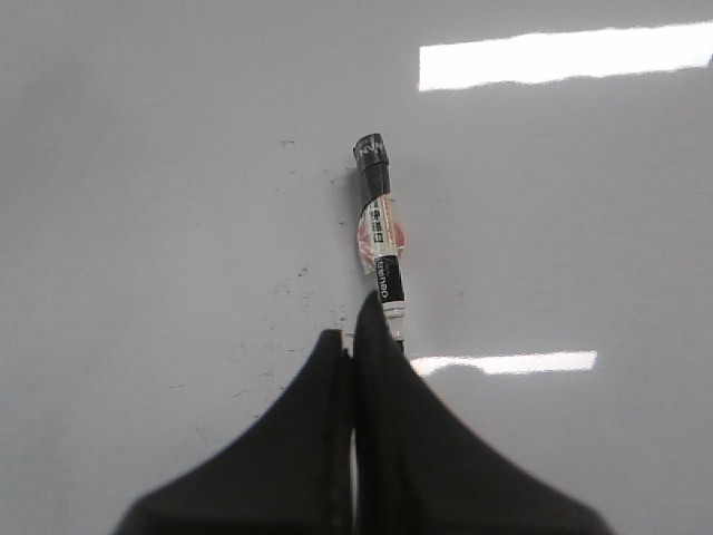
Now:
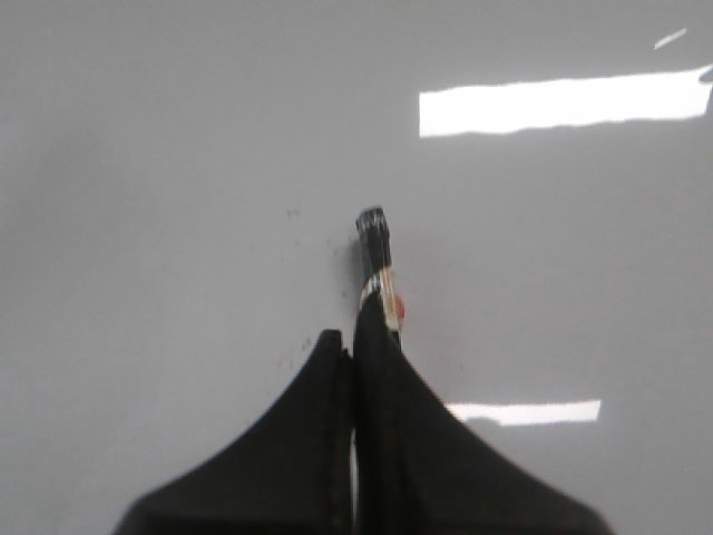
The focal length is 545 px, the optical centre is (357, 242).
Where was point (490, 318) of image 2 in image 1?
[491, 245]
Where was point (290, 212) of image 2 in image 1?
[284, 140]
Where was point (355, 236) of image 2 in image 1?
[353, 164]
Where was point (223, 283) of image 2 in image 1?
[216, 213]
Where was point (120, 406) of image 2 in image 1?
[115, 336]
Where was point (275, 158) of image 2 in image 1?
[268, 85]
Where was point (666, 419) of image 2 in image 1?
[670, 344]
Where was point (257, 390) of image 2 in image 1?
[254, 320]
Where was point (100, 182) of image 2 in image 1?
[86, 111]
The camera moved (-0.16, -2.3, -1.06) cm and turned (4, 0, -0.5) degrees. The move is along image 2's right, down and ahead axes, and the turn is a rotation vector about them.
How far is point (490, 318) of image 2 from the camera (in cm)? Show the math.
Same point in image 1: (491, 245)
Lens distortion: small
Corrected for the turn = (491, 245) rotated by (-4, 0, 0.5) degrees = (491, 284)
Parallax in y = 284 - 318 = -34 px
Pixels from centre = 284 - 242 = 42 px
Depth = (focal length * move down - pixels from centre * move ahead) / parallax = (545 * (-2.3) - 42 * (-1.06)) / (-34) = (-1253.5 - (-44.52)) / (-34) = -1208.98 / (-34) = 35.6 cm
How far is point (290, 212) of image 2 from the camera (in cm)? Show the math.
Same point in image 1: (284, 140)
Lens distortion: small
Corrected for the turn = (284, 140) rotated by (-4, 0, 0.5) degrees = (285, 178)
Parallax in y = 178 - 212 = -34 px
Pixels from centre = 178 - 242 = -64 px
Depth = (focal length * move down - pixels from centre * move ahead) / parallax = (545 * (-2.3) - (-64) * (-1.06)) / (-34) = (-1253.5 - 67.84) / (-34) = -1321.34 / (-34) = 38.9 cm
